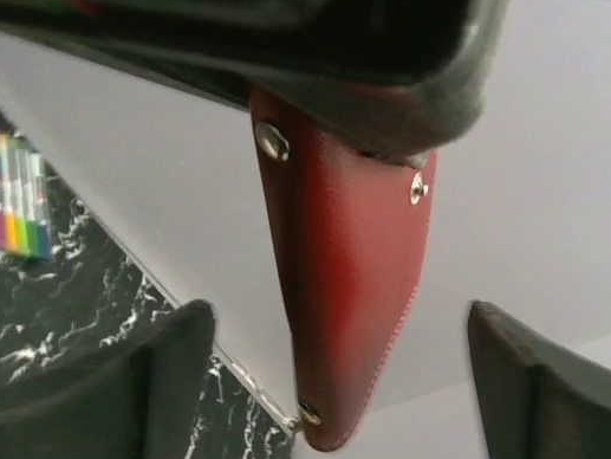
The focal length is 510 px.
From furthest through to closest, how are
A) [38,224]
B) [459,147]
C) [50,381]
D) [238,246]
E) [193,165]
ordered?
[238,246] > [193,165] > [459,147] > [38,224] > [50,381]

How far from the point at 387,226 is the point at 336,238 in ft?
0.074

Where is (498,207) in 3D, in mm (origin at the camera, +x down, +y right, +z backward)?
(-30, 262, -672)

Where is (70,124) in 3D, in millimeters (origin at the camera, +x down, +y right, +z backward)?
(-125, -280, -656)

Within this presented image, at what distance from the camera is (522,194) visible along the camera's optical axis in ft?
2.157

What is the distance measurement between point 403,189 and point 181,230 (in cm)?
63.9

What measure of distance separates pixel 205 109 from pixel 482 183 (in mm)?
362

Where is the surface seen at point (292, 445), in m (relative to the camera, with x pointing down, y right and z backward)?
(0.378, -0.021, -0.891)

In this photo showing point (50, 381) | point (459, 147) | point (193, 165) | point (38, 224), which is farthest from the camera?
point (193, 165)

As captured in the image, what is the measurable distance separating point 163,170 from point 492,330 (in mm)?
616

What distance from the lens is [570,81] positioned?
0.577 metres

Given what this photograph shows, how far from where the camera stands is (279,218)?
88 mm

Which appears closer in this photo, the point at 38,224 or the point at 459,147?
the point at 38,224

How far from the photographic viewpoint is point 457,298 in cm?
75.4

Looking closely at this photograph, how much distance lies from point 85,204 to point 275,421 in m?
0.461

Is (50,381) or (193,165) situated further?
(193,165)

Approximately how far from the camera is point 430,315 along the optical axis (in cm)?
77.4

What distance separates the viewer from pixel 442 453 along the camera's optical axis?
74.6 cm

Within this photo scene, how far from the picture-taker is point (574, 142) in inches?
24.24

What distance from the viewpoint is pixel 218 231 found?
2.370 feet

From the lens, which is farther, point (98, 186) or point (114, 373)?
point (98, 186)

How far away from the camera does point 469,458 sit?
71.6 centimetres
